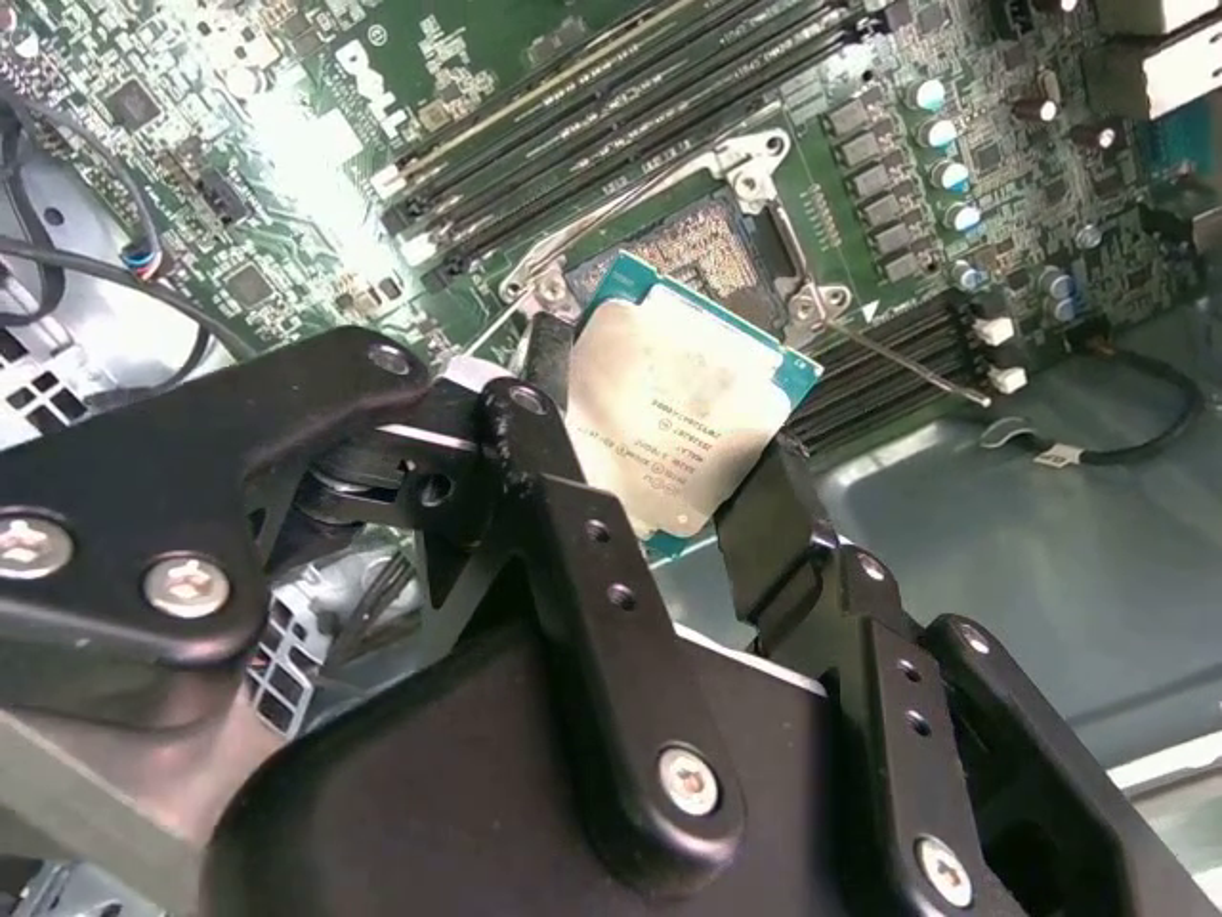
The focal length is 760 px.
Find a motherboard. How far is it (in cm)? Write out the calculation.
Position in the image: (426, 172)
Endpoints: (149, 196), (1158, 196)
Size in the image = 1158 - 149 = 1009 px
Real size: about 32.7 cm
Distance from the camera = focal length * real size / size in the image = 760 * 32.7 / 1009 = 24.6 cm
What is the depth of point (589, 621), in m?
0.07
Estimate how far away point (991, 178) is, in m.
0.24
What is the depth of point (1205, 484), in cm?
21.3
